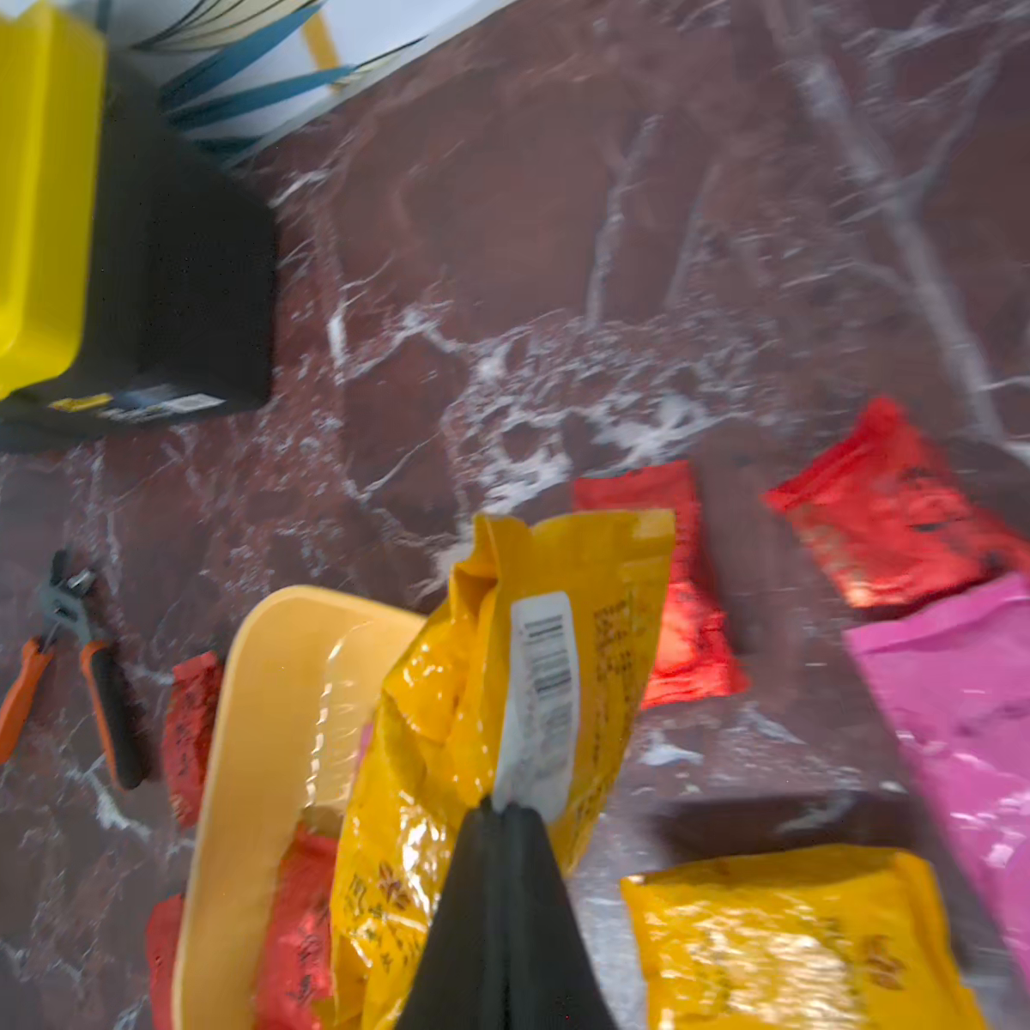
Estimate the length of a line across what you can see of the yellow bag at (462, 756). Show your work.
Physical size: about 4.5 cm
Opposite edges: (374, 728), (604, 802)
Apparent size = sqrt((604 - 374)^2 + (802 - 728)^2) = 242 px
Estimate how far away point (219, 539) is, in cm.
41.5
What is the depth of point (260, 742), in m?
0.316
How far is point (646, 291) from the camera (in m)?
0.290
